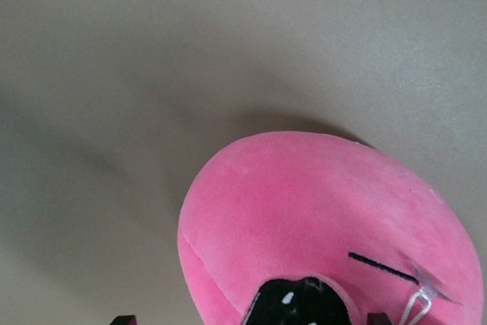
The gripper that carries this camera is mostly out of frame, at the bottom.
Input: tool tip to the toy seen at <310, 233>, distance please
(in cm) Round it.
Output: about 7 cm
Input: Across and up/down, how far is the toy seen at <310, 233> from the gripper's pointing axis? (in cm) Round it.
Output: right by 3 cm, then up by 2 cm
